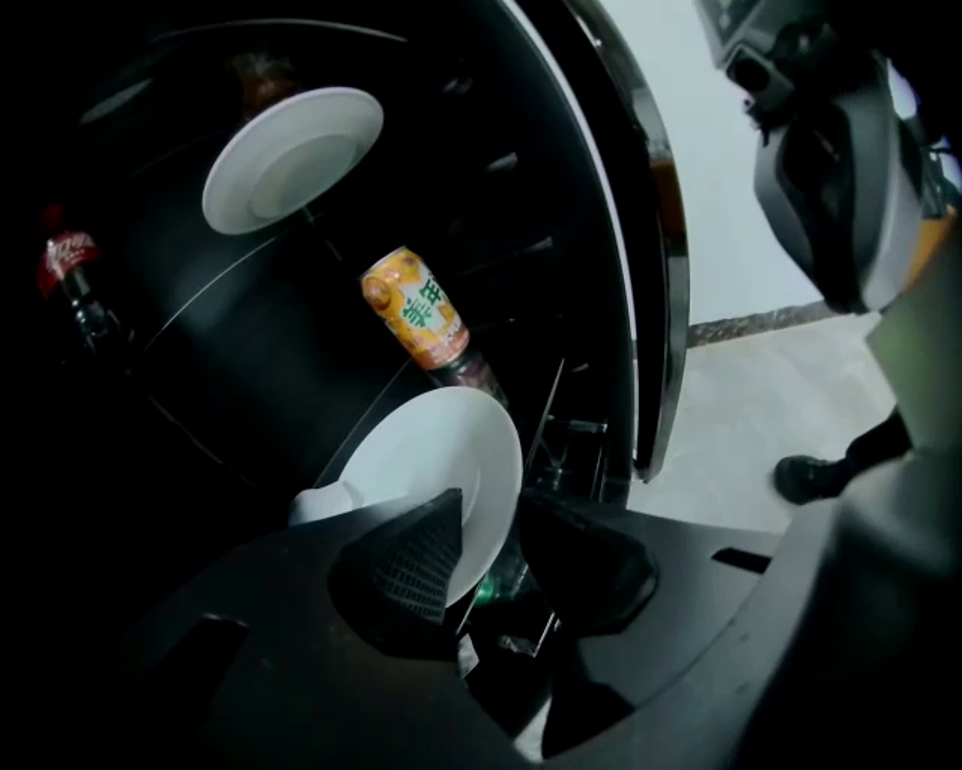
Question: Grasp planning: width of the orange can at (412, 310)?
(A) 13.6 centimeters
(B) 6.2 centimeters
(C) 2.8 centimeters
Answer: (B) 6.2 centimeters

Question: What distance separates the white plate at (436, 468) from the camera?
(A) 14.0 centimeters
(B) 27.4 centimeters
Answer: (A) 14.0 centimeters

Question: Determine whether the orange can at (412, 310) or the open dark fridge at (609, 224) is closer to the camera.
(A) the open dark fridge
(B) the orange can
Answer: (A) the open dark fridge

